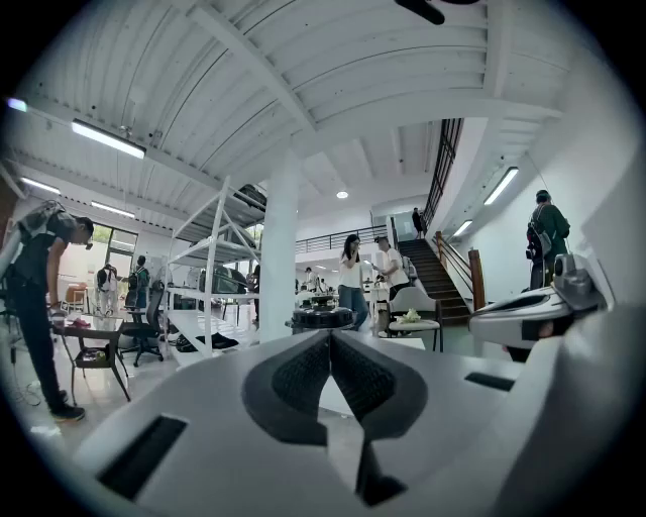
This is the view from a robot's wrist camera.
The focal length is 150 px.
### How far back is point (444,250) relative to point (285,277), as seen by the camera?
2.52m

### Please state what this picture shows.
The picture shows a wide-angle view, past a gripper in the foreground, of a large white indoor room where several people are standing among chairs, tables and a white metal rack.

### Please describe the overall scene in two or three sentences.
A spacious interior with white walls and a ribbed white ceiling is seen through a fisheye lens, with a gripper filling the lower part of the view. Several people are standing around the room, some of them wearing backpacks, near tables, chairs and a tall white metal rack. A staircase with railings rises towards an upper level in the background.

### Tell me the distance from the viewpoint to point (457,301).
2.47m

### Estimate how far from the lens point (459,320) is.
2.14m

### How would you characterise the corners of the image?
Dark, with heavy vignetting.

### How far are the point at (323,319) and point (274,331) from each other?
0.85m

